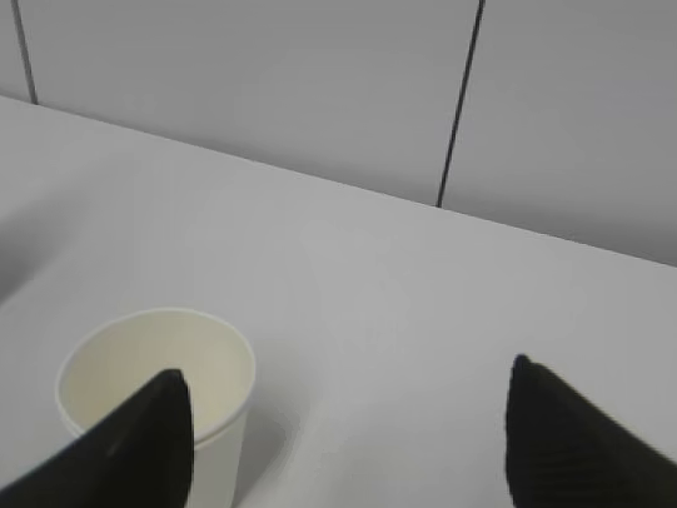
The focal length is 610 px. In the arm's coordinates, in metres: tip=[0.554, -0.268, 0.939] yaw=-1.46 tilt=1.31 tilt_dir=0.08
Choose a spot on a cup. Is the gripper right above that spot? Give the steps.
Cup: at (127, 350)
Going straight down, the gripper lands: below the image
Gap right in the image: about -0.080 m
Gap up in the image: about 0.104 m
Image right, in the arm's axes = (cos(yaw), sin(yaw)) = (cos(-1.46), sin(-1.46)) = (0.111, -0.994)
Image up, in the arm's axes = (-sin(yaw), cos(yaw)) = (0.994, 0.111)
Move = gap right * image right + gap up * image up = -0.080 * (0.111, -0.994) + 0.104 * (0.994, 0.111) = (0.094, 0.091) m
New position = tip + move = (0.554, -0.268) + (0.094, 0.091) = (0.648, -0.177) m
Length of the move = sqrt(0.094^2 + 0.091^2) = 0.131 m
Lined up (within 0.02 m)? 0.131 >= 0.02, so no
